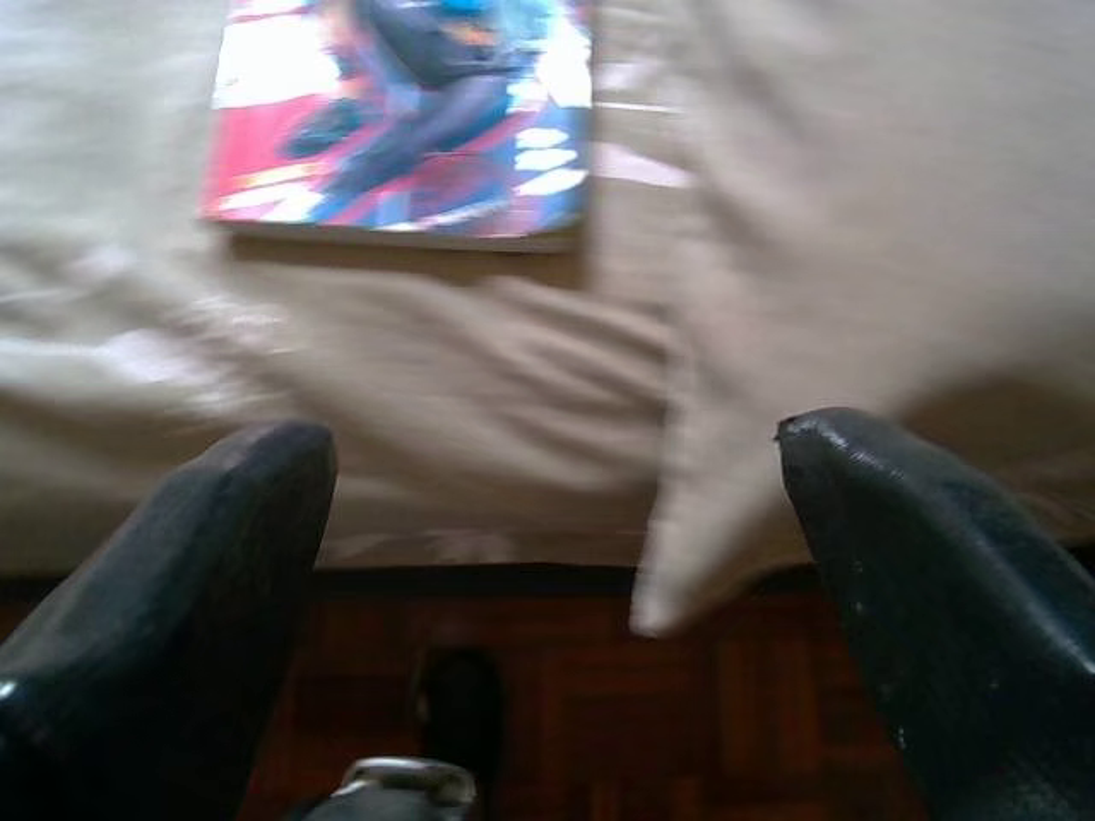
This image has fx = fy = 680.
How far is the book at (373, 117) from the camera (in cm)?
27.9
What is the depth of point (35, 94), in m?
0.285
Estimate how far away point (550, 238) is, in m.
0.273
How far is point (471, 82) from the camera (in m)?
0.278
